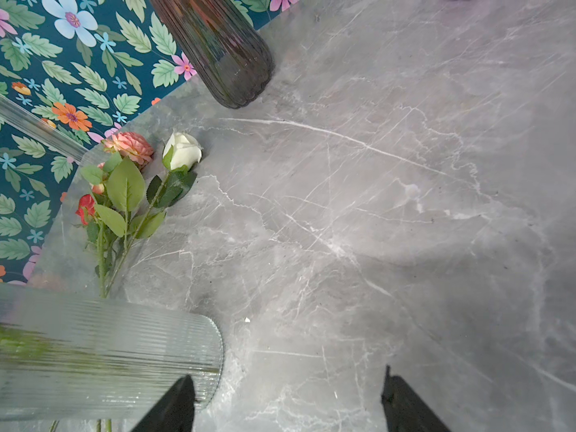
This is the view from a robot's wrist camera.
With y pointing up, when moving the mouse from the vase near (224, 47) to the white rose near (186, 156), is the vertical offset positive or negative?
Answer: Negative
Were the vase moved across to the gripper's other side, would it appear left of the gripper in the image?
Answer: No
